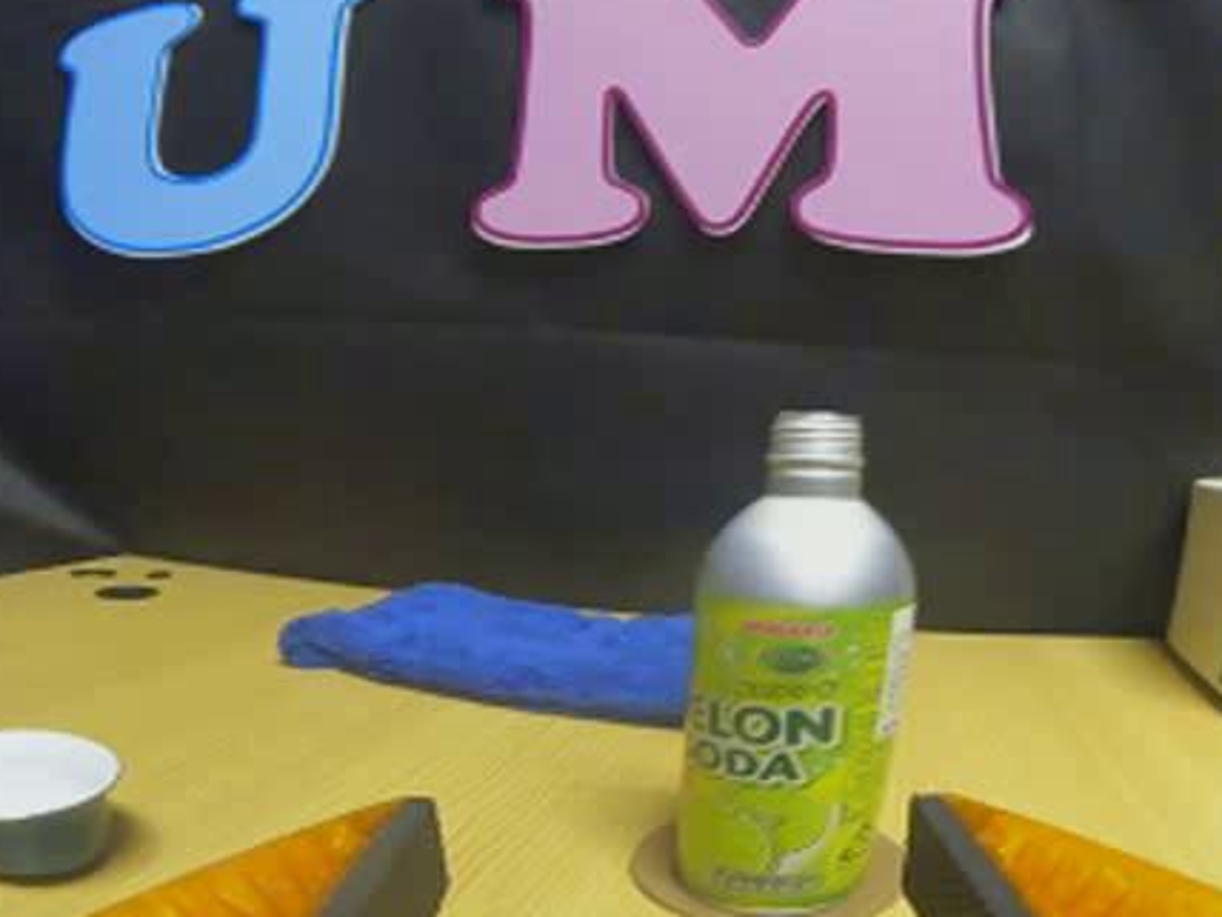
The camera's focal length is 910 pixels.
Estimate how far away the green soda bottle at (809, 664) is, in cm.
28.3
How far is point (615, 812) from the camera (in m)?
0.36
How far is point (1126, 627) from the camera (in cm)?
62.7
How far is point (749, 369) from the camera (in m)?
0.61
